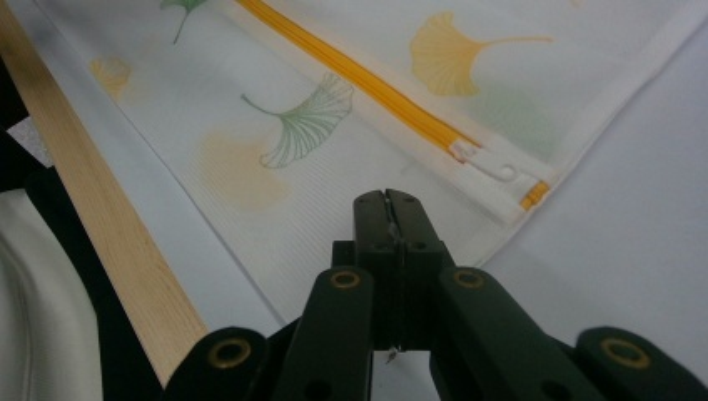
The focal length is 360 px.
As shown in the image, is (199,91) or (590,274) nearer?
(590,274)

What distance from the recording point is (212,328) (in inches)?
5.41

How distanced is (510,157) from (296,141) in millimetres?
90

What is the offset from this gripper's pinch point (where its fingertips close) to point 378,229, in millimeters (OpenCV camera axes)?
(-3, 0, -27)

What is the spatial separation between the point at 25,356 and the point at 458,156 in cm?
26.0

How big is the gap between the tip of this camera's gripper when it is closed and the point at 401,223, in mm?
26

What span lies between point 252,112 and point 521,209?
0.13 metres

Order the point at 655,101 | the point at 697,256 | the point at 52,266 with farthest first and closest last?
the point at 52,266, the point at 655,101, the point at 697,256

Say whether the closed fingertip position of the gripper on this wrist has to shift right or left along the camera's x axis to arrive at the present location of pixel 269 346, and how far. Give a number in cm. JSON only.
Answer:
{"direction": "left", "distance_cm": 2.2}

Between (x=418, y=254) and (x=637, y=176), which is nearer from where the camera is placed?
(x=418, y=254)

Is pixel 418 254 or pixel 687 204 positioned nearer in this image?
pixel 418 254

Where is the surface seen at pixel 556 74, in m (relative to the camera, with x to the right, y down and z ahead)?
(0.086, -0.053, 0.152)

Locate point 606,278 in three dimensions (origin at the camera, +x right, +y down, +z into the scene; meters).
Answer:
(0.082, 0.025, 0.117)

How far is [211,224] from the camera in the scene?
0.515 ft

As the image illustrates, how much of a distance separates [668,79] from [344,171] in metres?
0.13

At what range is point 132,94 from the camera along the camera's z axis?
0.20 metres

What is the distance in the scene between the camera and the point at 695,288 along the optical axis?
0.11 metres

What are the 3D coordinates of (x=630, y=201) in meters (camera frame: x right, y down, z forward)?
(0.097, 0.000, 0.126)

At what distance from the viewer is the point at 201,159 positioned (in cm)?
17.2

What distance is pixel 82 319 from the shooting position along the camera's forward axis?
0.724 ft

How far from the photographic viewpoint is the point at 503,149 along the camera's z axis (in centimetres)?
14.1

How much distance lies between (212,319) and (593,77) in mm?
181

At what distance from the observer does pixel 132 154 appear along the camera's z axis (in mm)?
182

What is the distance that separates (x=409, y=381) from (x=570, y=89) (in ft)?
0.42

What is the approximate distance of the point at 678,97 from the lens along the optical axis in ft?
0.45

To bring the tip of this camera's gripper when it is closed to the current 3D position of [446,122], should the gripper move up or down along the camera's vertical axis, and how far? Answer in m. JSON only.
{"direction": "up", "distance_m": 0.039}

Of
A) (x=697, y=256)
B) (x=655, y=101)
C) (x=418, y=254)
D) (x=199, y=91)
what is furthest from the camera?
(x=199, y=91)
